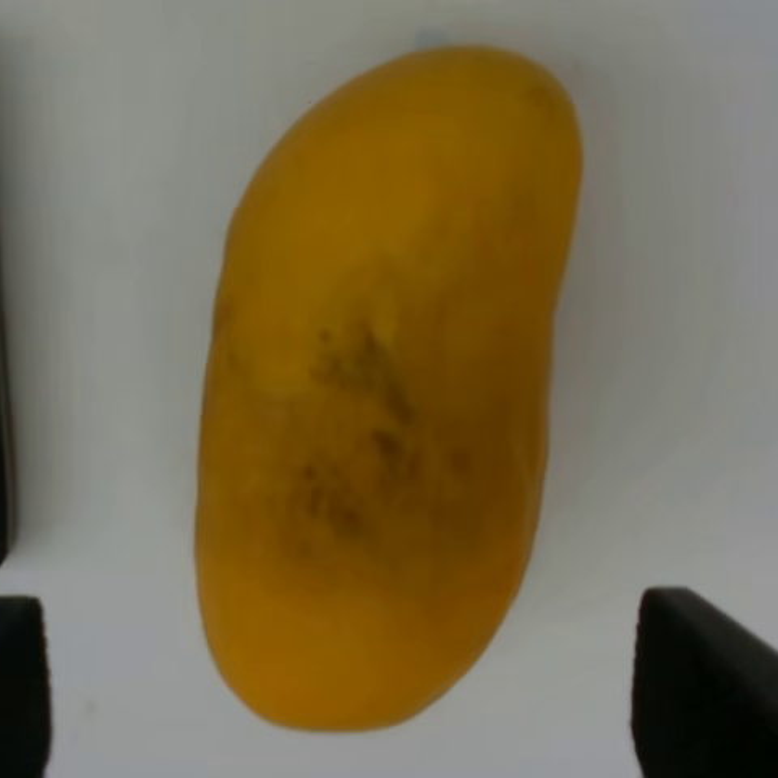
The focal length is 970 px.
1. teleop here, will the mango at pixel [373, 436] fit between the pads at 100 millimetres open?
Yes
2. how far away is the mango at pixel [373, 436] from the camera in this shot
The mango at pixel [373, 436] sits about 15 centimetres away.
